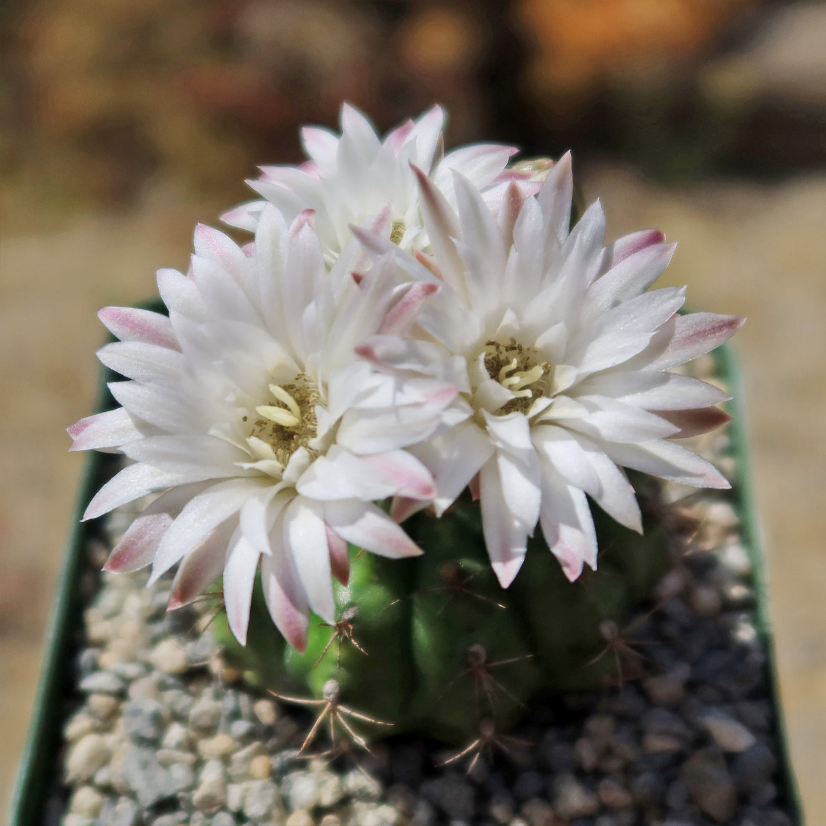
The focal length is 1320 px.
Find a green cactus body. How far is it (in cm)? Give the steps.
Pixel: (461, 629)
Endpoints: (246, 675), (666, 569)
Apparent size = √((666 - 246)² + (675 - 569)²) = 433 px
True size ≈ 4.8 cm
Depth = focal length × true size / apparent size = 1320 × 4.8 / 433 = 14.6 cm
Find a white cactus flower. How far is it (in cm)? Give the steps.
Pixel: (264, 423)
Endpoints: (238, 638), (301, 212)
Apparent size = √((301 - 238)² + (638 - 212)²) = 431 px
True size ≈ 4.3 cm
Depth = focal length × true size / apparent size = 1320 × 4.3 / 431 = 13.2 cm
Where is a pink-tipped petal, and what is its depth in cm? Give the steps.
Pixel: (239, 586)
Endpoints: (238, 641), (242, 537)
Apparent size = √((242 - 238)² + (641 - 537)²) = 104 px
True size ≈ 1.0 cm
Depth = focal length × true size / apparent size = 1320 × 1.0 / 104 = 12.7 cm
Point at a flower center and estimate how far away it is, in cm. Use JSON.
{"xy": [287, 418], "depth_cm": 13.6}
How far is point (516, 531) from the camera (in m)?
0.127
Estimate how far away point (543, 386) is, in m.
0.141
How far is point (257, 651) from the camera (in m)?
0.148
